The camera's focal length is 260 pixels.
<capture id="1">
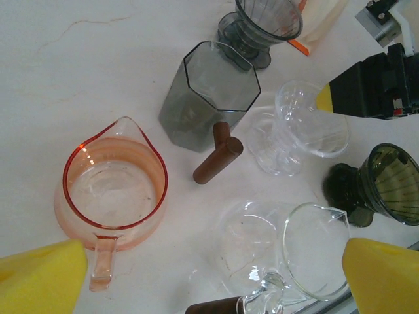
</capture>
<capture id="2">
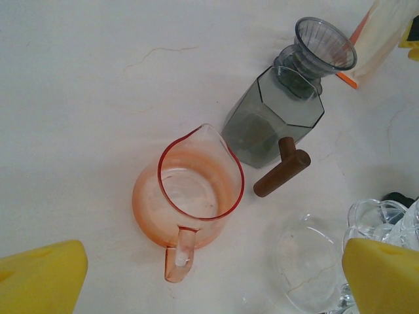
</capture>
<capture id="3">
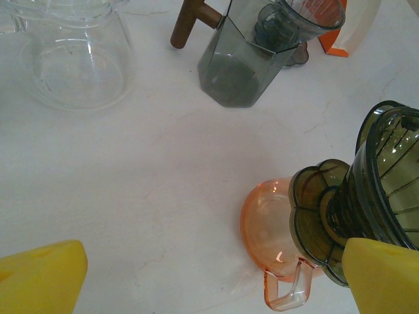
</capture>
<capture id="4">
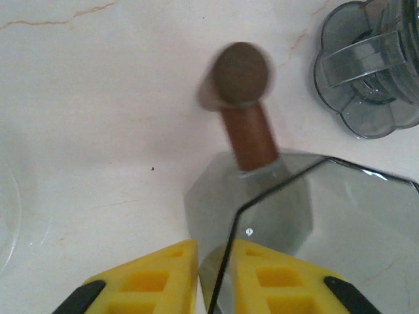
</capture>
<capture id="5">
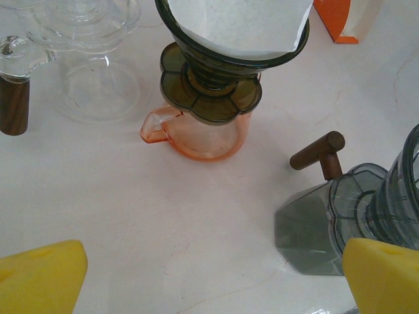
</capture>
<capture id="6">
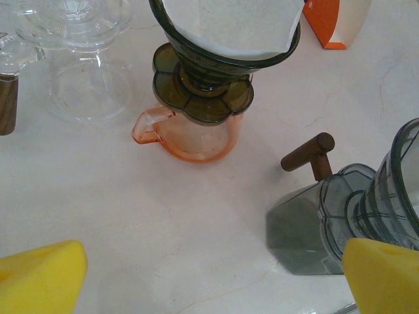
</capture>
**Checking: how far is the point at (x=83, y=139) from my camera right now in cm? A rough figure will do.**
~28 centimetres

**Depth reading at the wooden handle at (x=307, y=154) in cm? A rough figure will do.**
~25 centimetres

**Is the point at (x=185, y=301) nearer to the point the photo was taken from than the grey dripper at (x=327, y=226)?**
No

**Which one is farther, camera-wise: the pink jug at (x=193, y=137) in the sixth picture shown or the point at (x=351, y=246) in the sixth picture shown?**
The pink jug at (x=193, y=137) in the sixth picture shown

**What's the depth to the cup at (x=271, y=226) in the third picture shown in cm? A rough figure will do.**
~24 centimetres

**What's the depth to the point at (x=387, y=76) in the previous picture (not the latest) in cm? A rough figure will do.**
~43 centimetres

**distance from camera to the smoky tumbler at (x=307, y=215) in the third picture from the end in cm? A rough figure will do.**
~18 centimetres

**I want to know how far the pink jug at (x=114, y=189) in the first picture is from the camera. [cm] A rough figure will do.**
~27 centimetres

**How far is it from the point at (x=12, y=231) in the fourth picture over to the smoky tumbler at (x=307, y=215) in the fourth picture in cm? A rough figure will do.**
~19 centimetres

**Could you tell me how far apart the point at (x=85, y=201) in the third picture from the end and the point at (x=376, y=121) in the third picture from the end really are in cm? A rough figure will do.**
~20 centimetres

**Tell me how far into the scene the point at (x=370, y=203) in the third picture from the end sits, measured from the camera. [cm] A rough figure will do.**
~19 centimetres

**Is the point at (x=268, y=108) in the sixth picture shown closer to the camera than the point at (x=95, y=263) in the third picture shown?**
No

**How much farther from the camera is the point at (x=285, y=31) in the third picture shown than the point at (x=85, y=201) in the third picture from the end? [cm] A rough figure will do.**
18 centimetres

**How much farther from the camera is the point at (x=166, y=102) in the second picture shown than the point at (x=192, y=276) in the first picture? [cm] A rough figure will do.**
7 centimetres

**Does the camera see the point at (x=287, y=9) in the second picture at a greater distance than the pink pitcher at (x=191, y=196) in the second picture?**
Yes

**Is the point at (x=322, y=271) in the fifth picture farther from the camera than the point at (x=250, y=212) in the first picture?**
No

